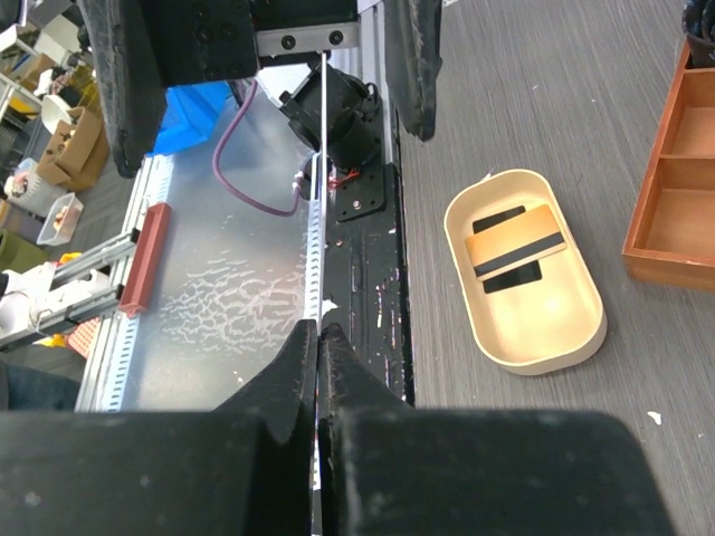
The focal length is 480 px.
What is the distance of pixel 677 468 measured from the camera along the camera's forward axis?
34.7 centimetres

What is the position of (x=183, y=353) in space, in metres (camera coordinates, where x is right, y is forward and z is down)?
(-0.248, 0.673, 0.122)

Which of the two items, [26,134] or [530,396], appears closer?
[530,396]

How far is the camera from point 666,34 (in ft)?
1.639

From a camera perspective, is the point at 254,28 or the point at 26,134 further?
the point at 26,134

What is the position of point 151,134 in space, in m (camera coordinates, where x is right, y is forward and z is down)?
(-0.067, 0.152, -0.043)

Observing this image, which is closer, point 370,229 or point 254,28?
point 254,28

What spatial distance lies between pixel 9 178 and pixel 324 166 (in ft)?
11.907

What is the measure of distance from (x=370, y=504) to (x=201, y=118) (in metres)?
0.921

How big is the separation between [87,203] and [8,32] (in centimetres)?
285.1

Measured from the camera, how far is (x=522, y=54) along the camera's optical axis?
1.928ft

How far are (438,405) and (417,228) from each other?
0.200 meters

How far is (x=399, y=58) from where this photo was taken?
0.152 metres

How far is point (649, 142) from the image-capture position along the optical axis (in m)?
0.460

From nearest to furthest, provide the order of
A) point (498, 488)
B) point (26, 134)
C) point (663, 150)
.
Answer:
point (498, 488)
point (663, 150)
point (26, 134)

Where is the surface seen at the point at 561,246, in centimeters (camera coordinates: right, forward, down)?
(18.6, 45.5, -2.0)

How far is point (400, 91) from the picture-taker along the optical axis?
6.06 inches

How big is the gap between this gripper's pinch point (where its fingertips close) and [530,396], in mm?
325

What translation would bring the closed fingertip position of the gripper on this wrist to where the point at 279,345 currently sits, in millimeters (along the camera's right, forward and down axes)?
(-83, 436, 75)

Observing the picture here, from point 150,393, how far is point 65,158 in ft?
10.004

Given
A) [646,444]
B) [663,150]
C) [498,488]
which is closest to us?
[498,488]

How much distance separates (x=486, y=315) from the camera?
46.0 centimetres

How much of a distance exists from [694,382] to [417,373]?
22.1 cm

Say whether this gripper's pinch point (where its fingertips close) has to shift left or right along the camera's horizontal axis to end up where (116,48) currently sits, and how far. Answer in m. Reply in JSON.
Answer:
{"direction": "left", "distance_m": 0.055}

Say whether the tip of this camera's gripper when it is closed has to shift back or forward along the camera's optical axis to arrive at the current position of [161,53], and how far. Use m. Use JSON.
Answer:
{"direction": "forward", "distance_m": 0.038}

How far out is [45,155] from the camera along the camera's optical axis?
123.99 inches

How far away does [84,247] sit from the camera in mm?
2909
